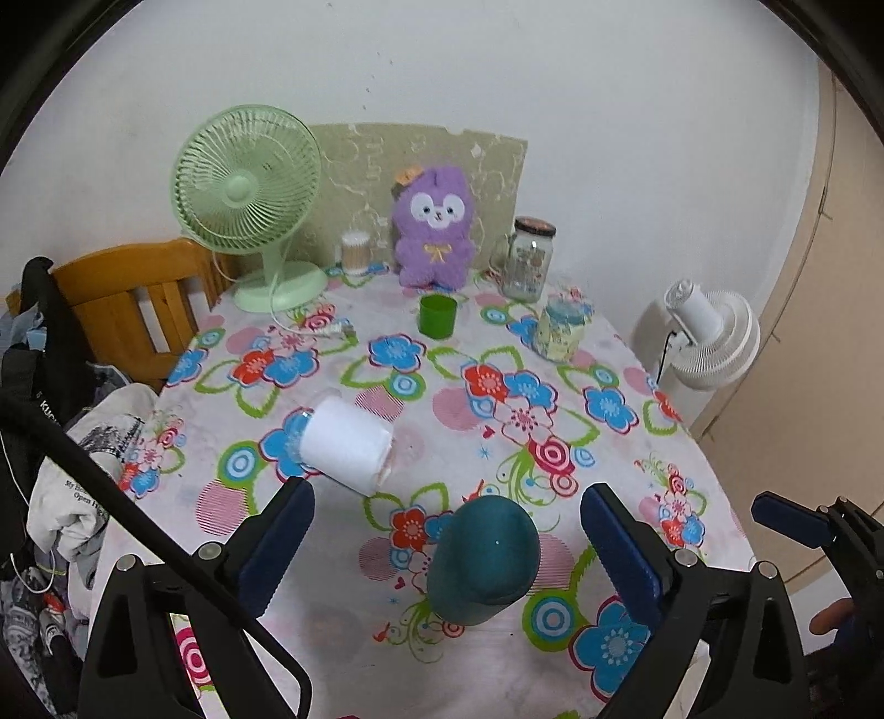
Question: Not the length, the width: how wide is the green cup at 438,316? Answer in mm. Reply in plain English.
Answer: Edge to edge, the green cup at 438,316 spans 52 millimeters.

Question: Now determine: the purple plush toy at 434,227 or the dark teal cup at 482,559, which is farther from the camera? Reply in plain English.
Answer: Between the purple plush toy at 434,227 and the dark teal cup at 482,559, the object deeper in the scene is the purple plush toy.

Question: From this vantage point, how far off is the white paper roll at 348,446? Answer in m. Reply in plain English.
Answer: From where the picture was taken, the white paper roll at 348,446 is about 0.256 meters away.

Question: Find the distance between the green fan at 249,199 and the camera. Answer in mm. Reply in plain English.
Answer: Measured from the camera, the green fan at 249,199 is 332 millimeters away.

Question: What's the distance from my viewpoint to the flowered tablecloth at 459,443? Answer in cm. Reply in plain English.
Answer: The flowered tablecloth at 459,443 lies at roughly 34.3 centimeters from the camera.

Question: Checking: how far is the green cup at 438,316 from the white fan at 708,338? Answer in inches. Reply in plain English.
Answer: The segment joining the green cup at 438,316 and the white fan at 708,338 has a length of 26.7 inches.

